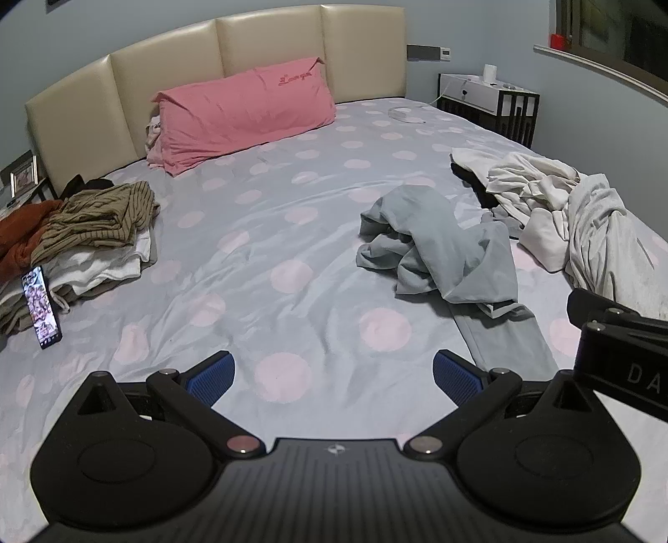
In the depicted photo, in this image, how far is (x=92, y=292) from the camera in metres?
0.479

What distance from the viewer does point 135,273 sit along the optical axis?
51.2 cm

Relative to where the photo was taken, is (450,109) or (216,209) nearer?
(216,209)

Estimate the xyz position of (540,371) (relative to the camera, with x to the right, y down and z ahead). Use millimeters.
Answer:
(261, 118, 335)

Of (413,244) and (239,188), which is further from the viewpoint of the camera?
(239,188)

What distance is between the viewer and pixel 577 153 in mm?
1198

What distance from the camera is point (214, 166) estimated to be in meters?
0.884

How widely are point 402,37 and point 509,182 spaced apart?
1179mm

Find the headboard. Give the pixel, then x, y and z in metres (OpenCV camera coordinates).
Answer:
[167, 71], at (-0.691, -0.834, 0.890)

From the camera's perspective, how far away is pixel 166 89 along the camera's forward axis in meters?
0.940

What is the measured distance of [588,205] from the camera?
1.412 feet

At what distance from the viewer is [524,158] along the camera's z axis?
0.554 metres

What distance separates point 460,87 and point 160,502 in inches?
72.85

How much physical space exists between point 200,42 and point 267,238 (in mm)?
1012

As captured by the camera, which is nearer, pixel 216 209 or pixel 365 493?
pixel 365 493

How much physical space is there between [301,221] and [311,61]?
893 mm

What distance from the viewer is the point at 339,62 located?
3.817 ft

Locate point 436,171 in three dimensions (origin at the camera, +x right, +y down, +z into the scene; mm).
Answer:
(244, -276, 731)
